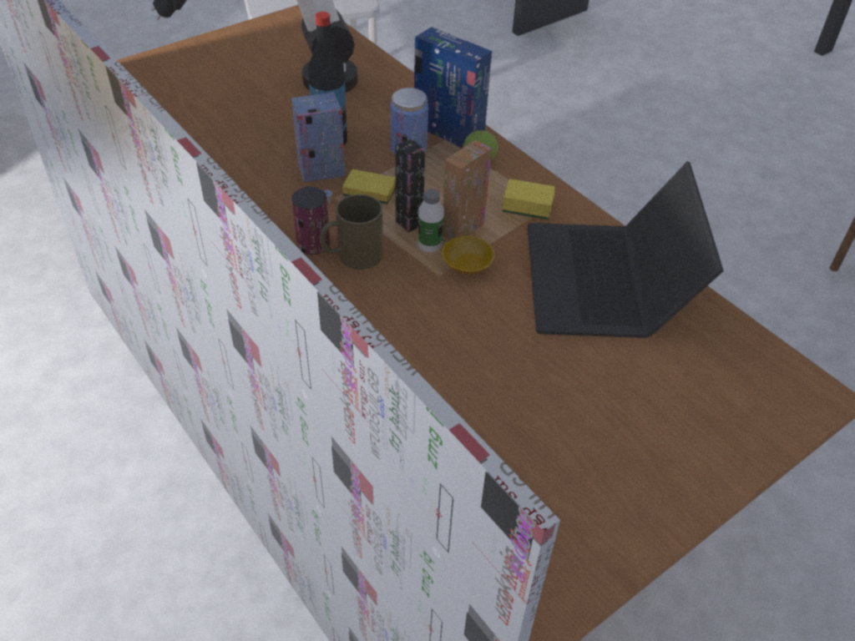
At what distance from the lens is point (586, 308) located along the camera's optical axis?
1592mm

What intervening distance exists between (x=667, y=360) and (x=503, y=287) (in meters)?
0.331

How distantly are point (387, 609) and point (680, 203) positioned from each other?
898 mm

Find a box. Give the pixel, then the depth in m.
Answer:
(466, 189), 1.643 m

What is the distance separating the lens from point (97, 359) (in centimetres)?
239.7

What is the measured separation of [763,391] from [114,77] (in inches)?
46.25

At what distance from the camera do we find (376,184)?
5.937 ft

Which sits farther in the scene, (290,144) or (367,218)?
(290,144)

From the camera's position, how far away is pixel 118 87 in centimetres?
132.1

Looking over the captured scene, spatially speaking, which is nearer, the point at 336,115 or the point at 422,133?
the point at 336,115

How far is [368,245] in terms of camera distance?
64.11 inches

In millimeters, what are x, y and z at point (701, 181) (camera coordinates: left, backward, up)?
(-965, -3035, 489)

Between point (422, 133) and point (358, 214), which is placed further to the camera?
point (422, 133)

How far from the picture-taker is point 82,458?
7.118ft

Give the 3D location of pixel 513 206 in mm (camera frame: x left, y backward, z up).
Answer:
(-178, -1781, 235)

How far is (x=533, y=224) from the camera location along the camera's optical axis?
1755mm

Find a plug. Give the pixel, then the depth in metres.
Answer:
(163, 8), 1.857 metres

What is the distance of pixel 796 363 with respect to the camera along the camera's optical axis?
1.529 meters

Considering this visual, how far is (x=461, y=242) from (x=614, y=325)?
0.345 meters
